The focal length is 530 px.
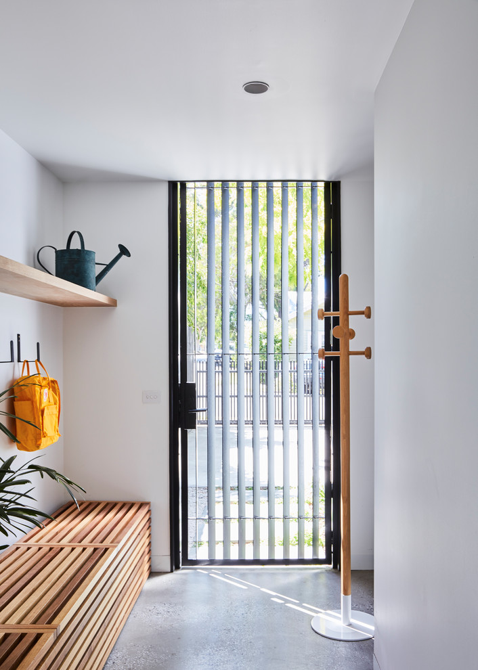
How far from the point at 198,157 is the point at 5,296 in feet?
4.20

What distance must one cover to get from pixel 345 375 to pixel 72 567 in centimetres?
153

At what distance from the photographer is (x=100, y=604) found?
2.18 meters

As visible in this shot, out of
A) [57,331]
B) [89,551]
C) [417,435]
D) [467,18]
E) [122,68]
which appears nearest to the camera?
[467,18]

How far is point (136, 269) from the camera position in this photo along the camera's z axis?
133 inches

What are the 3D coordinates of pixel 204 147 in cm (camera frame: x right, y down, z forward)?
(-19, -100, 281)

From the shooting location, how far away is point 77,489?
130 inches

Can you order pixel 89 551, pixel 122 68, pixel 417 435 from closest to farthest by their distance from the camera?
pixel 417 435 < pixel 122 68 < pixel 89 551

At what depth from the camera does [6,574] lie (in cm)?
221

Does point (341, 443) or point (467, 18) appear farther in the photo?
point (341, 443)

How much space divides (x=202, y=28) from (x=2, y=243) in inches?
57.0

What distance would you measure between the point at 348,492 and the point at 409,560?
3.09ft

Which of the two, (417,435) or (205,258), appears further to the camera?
(205,258)

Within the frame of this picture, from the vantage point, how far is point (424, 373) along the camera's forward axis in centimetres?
155

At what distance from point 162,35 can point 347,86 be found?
31.4 inches

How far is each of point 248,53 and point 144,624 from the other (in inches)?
104

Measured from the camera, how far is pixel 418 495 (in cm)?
159

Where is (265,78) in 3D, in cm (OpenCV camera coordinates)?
(10, -101, 206)

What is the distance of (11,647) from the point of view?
163cm

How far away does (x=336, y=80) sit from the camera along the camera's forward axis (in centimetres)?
210

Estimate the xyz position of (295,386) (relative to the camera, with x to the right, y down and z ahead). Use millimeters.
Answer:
(369, 338, 3426)

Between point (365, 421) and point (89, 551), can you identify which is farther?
point (365, 421)

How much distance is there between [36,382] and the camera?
2.74 meters
